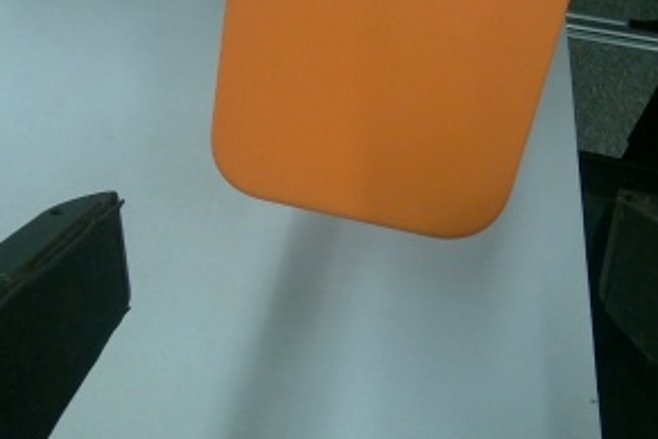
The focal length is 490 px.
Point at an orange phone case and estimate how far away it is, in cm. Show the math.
Position in the image: (396, 5)
Edge pixels: (225, 37), (544, 75)
Apparent size = sqrt((544 - 225)^2 + (75 - 37)^2) = 321 px
True size: about 7.1 cm
Distance = focal length * true size / apparent size = 490 * 7.1 / 321 = 10.8 cm
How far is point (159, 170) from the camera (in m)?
0.199
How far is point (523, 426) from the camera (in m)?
0.152
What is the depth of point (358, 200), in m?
0.118
